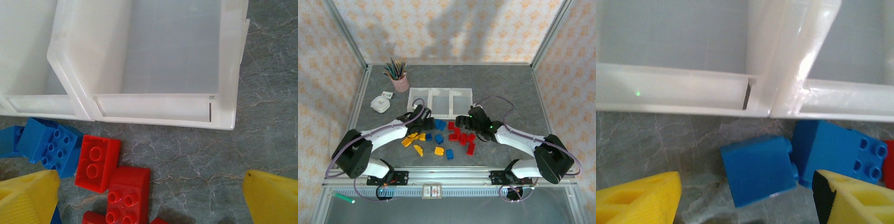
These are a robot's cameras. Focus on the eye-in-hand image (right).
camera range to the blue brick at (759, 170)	10.6 cm
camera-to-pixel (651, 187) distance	7.3 cm
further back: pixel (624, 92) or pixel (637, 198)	Pixel (624, 92)
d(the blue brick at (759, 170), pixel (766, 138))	2.3 cm
